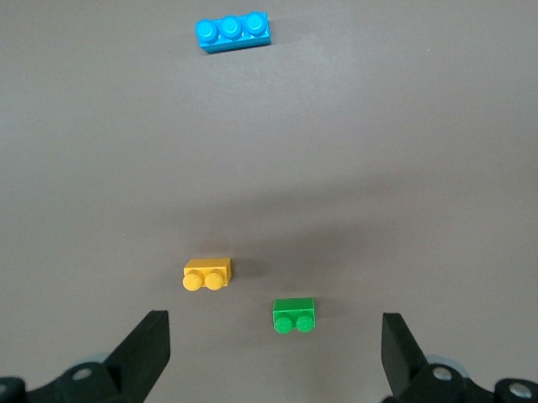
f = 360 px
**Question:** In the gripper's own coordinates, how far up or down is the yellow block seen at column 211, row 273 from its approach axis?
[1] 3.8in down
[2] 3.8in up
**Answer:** [1]

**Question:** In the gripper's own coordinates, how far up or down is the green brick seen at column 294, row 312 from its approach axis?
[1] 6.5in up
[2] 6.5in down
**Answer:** [2]

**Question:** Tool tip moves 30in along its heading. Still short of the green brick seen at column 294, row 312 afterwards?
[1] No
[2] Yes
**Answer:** [1]

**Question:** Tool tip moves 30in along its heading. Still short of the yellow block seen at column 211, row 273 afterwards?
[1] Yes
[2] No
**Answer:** [2]

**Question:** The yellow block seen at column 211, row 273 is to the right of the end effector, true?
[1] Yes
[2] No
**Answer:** [2]

